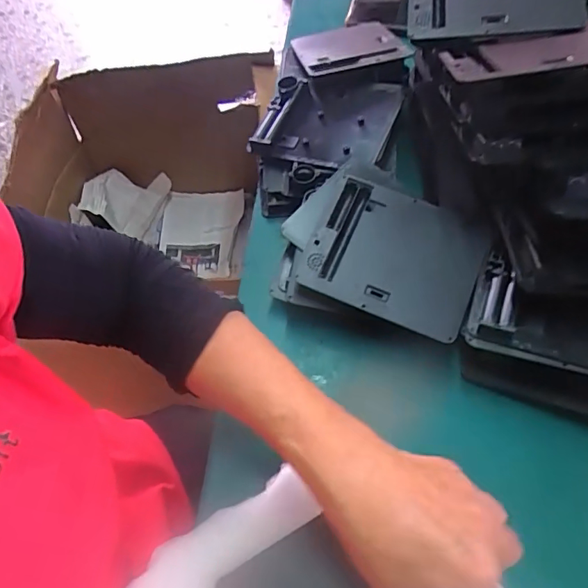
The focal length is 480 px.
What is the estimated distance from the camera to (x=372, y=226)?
1.373ft

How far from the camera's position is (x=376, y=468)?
258 mm

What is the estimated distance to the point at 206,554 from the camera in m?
0.332

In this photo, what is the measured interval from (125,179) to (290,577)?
0.932 meters

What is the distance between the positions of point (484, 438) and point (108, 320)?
0.304m

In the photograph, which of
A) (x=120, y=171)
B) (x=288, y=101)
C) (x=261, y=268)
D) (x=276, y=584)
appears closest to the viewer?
(x=276, y=584)

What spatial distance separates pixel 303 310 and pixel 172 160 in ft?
2.443

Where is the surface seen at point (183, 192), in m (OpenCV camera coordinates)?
(-0.260, -0.237, 1.132)

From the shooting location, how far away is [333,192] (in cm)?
42.5

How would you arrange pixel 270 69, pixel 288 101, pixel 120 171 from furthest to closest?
1. pixel 120 171
2. pixel 270 69
3. pixel 288 101

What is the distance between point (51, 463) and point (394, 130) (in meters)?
0.423

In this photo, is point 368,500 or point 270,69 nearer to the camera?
point 368,500

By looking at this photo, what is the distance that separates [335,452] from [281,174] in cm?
31.7

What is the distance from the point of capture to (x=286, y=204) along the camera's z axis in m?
0.481

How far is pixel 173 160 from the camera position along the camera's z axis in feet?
3.432

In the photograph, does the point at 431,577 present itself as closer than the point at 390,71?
Yes

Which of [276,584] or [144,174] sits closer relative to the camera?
[276,584]

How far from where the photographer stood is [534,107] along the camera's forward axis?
14.59 inches

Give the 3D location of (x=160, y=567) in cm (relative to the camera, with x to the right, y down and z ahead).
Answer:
(-9.3, 19.0, 32.9)

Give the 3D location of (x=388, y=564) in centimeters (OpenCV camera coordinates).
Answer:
(4.8, 13.6, 24.3)

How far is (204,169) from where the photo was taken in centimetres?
107.2

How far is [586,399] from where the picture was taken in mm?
378

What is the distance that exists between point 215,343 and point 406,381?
189 mm
